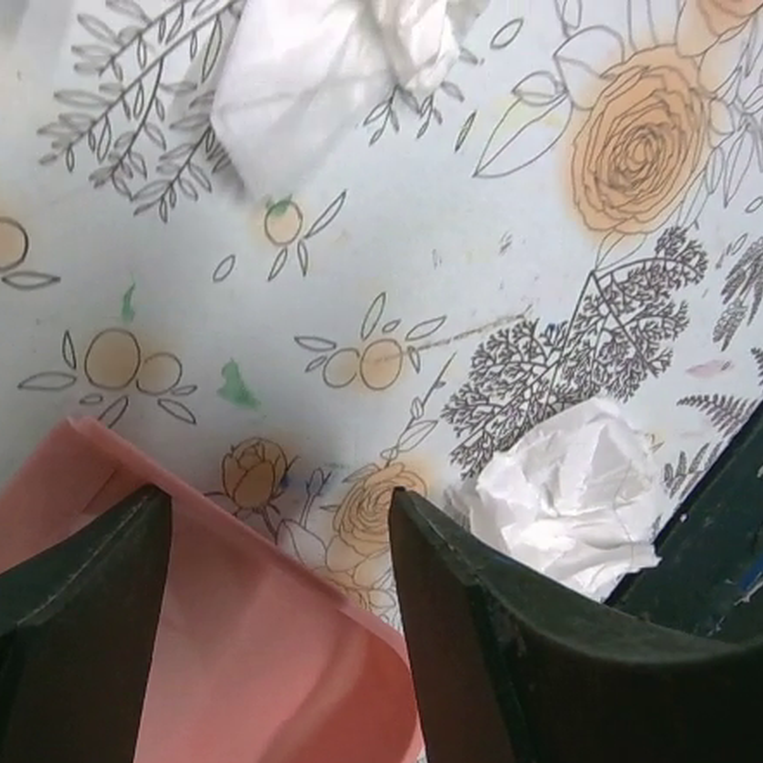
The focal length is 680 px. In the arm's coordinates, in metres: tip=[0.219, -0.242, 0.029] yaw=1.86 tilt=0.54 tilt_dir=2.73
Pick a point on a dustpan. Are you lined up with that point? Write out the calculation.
Dustpan: pixel (248, 675)
Going straight down, the gripper lands at: (260, 475)
Gap right in the picture ≈ -0.004 m
Gap up in the picture ≈ -0.065 m
Picture right, in the arm's axes = (cos(yaw), sin(yaw)) = (cos(1.86), sin(1.86)) = (-0.285, 0.958)
Picture up, in the arm's axes = (-sin(yaw), cos(yaw)) = (-0.958, -0.285)
Move = gap right * picture right + gap up * picture up = -0.004 * (-0.285, 0.958) + (-0.065) * (-0.958, -0.285) = (0.063, 0.015) m
Goal = tip + move = (0.219, -0.242) + (0.063, 0.015) = (0.282, -0.227) m
Length of the move = sqrt(0.063^2 + 0.015^2) = 0.065 m
Lined up (within 0.02 m)? 0.065 >= 0.02, so no
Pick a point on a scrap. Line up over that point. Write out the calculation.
Scrap: pixel (575, 497)
Going straight down, the gripper lands at: (260, 475)
Gap right in the picture ≈ 0.097 m
Gap up in the picture ≈ -0.027 m
Picture right, in the arm's axes = (cos(yaw), sin(yaw)) = (cos(1.86), sin(1.86)) = (-0.285, 0.958)
Picture up, in the arm's axes = (-sin(yaw), cos(yaw)) = (-0.958, -0.285)
Move = gap right * picture right + gap up * picture up = 0.097 * (-0.285, 0.958) + (-0.027) * (-0.958, -0.285) = (-0.002, 0.101) m
Goal = tip + move = (0.219, -0.242) + (-0.002, 0.101) = (0.217, -0.141) m
Length of the move = sqrt((-0.002)^2 + 0.101^2) = 0.101 m
Lined up to begin with (within 0.02 m)? 0.101 >= 0.02, so no
